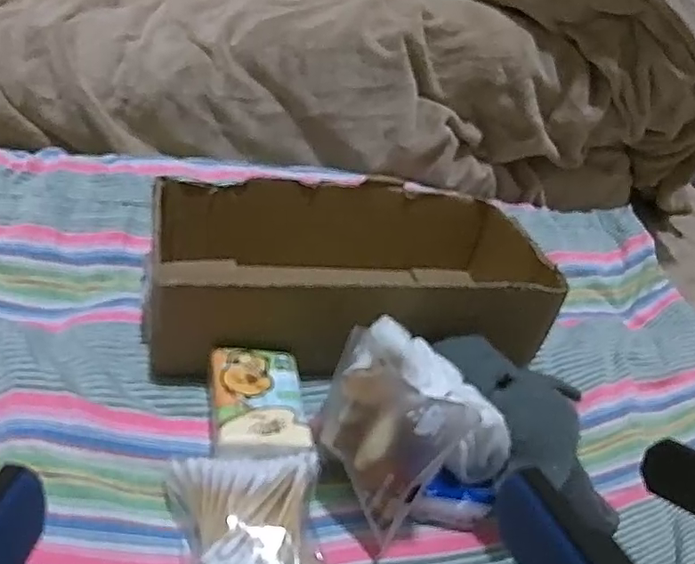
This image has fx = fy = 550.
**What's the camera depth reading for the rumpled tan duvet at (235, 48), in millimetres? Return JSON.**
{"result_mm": 492}

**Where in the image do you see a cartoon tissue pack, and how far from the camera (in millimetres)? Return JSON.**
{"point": [257, 404], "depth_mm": 254}

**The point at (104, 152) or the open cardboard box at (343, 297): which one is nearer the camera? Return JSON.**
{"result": "open cardboard box at (343, 297)"}

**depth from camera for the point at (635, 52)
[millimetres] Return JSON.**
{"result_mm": 524}

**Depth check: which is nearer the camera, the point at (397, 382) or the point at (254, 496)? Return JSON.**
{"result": "point at (254, 496)"}

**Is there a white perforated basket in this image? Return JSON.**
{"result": false}

